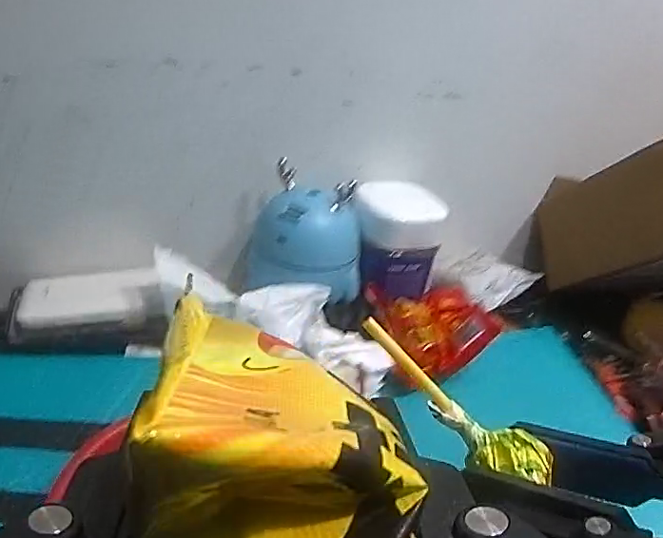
| the spot at (273, 11) depth (from camera) (cm) | 39.4 |
| measured distance the spot at (273, 11) to the spot at (356, 142) (cm) | 12.7 |
| the spot at (497, 214) z-depth (cm) | 55.3 |
| d(the spot at (497, 214), the spot at (331, 408)) (cm) | 49.6 |
| camera-nearest of the spot at (314, 238) and the spot at (629, 313) | spot at (314, 238) |
